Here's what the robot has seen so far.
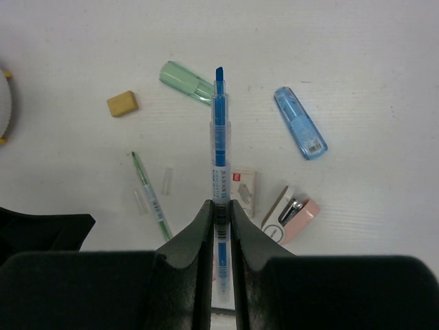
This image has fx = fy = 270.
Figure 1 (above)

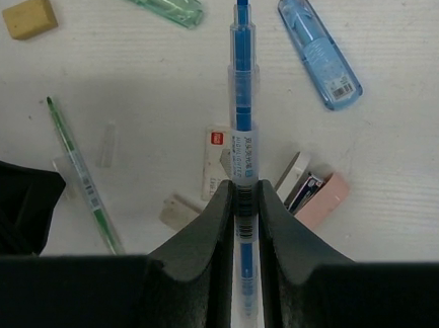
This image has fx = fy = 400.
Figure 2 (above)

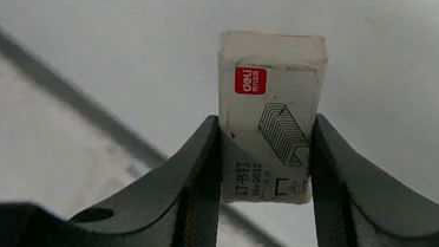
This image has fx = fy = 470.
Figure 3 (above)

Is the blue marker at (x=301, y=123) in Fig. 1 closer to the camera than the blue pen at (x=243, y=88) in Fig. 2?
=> no
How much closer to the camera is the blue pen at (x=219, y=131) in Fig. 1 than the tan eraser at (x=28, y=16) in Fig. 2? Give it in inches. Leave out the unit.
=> 6.4
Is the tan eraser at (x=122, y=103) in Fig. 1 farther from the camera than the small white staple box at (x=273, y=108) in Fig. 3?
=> yes
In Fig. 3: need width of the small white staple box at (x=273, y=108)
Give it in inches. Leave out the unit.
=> 1.1
